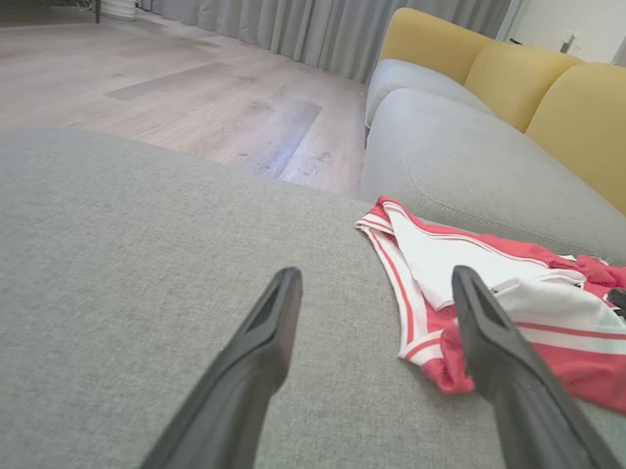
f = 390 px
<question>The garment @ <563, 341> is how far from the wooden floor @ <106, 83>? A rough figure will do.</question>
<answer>Roughly 1.8 metres in a straight line.</answer>
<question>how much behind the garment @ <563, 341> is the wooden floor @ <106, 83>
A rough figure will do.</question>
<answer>About 1.4 metres further away.</answer>
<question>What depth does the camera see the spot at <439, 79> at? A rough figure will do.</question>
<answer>Looks like 2.0 metres.</answer>
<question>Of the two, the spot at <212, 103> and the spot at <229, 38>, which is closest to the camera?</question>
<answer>That's the spot at <212, 103>.</answer>
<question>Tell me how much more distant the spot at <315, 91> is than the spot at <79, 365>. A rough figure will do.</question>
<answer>Roughly 2.4 metres farther from the camera.</answer>
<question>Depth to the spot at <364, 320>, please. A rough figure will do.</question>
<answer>The depth is 0.2 metres.</answer>
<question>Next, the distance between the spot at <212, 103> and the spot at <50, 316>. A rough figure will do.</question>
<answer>Best guess: 1.8 metres.</answer>
